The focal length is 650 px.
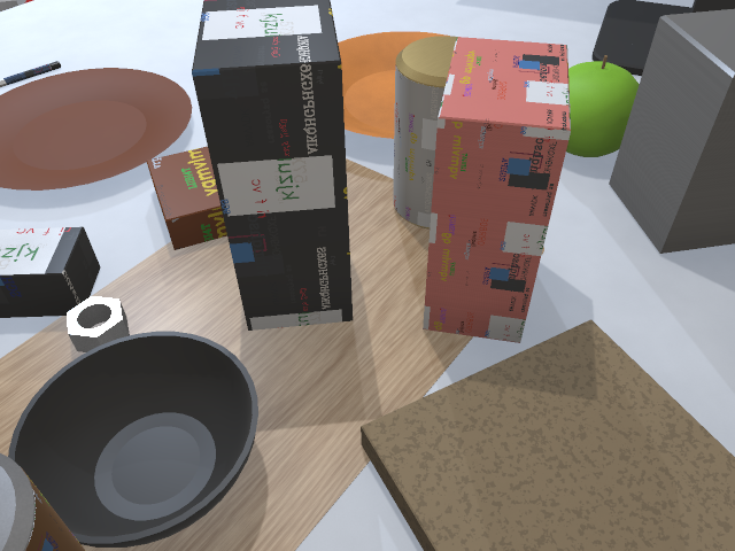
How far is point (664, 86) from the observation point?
0.425 metres

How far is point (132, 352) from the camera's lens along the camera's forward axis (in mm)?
357

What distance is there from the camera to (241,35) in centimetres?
31.2

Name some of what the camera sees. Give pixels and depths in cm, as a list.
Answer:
- nut [95,316]: 41.3 cm
- plate [86,126]: 58.2 cm
- box [494,184]: 32.3 cm
- bowl [139,436]: 35.3 cm

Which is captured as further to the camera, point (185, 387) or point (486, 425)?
point (185, 387)

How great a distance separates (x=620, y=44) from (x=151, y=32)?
20.18 inches

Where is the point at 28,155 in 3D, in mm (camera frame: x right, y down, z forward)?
(-289, -102, 551)

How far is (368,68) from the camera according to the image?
0.648 meters

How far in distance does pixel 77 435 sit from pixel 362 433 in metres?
0.151

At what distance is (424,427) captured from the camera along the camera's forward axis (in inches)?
13.24

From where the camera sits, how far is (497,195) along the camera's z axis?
1.073 ft

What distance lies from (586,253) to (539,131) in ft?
0.612

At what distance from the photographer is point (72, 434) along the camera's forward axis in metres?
0.340

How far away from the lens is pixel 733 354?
1.292ft

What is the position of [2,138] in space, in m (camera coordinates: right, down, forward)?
(-0.318, -0.120, 0.564)

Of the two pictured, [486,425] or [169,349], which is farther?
[169,349]

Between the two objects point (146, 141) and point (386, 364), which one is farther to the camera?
point (146, 141)

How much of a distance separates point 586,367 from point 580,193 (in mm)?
193
